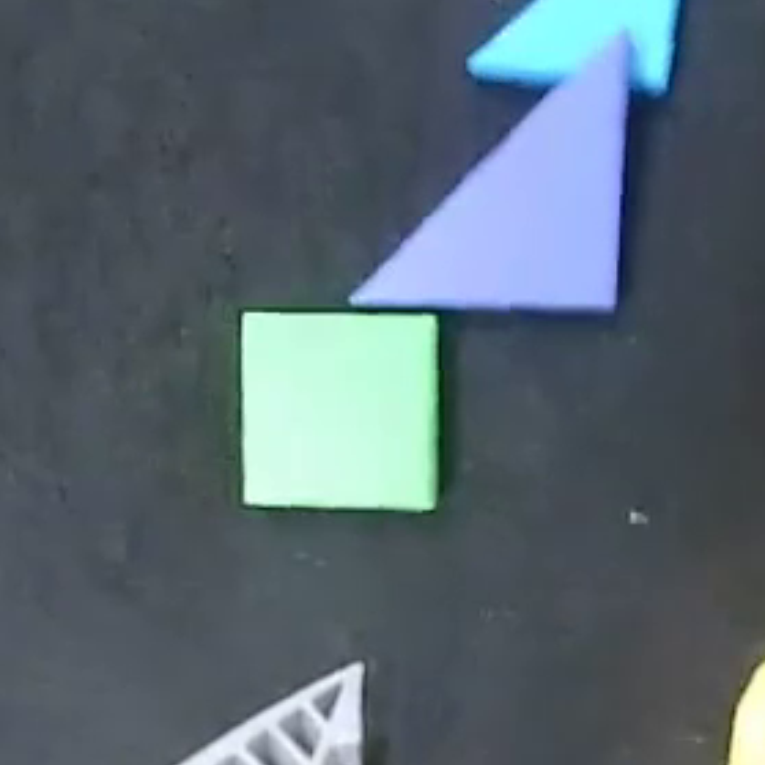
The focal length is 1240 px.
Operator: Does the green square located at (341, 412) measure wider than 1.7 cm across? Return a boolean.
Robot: True
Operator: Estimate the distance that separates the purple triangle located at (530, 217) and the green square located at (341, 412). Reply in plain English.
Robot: Best guess: 4.8 cm.
